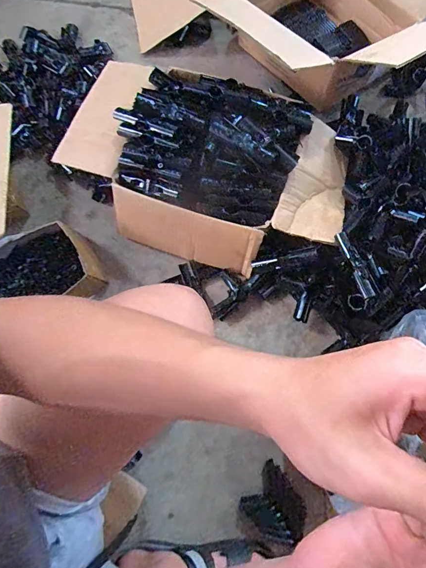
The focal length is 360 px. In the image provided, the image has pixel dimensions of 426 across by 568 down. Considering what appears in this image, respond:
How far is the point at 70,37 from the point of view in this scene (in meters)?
0.893

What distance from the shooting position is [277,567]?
0.920 feet

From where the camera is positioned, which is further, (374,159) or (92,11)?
(92,11)

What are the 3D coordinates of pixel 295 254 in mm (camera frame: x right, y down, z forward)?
(159, -59, 671)

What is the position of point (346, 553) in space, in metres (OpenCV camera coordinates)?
(0.088, 0.170, 0.252)

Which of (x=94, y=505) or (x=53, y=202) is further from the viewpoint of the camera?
(x=53, y=202)

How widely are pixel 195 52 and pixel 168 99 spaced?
0.351 meters

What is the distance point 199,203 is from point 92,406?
0.452 m

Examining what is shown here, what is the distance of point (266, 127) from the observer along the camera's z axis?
25.34 inches

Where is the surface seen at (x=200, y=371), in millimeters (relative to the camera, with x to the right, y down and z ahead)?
(-6, 51, 233)

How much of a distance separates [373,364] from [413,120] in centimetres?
71.3

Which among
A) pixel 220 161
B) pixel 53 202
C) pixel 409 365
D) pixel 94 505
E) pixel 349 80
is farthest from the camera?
pixel 53 202

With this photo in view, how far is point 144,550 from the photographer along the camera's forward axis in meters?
0.692

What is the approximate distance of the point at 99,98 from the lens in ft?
2.416

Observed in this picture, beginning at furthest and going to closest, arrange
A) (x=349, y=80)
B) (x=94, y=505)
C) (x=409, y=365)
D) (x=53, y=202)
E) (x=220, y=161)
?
(x=53, y=202), (x=349, y=80), (x=220, y=161), (x=94, y=505), (x=409, y=365)

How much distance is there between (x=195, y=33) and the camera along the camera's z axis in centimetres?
85.4

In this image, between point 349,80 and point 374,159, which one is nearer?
point 374,159

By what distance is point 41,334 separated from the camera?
0.283 meters

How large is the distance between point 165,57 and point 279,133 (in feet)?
1.522

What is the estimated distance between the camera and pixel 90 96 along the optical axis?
0.750 meters

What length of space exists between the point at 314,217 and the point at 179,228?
0.880 feet

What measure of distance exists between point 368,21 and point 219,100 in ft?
2.009

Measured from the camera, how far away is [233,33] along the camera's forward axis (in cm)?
85.9
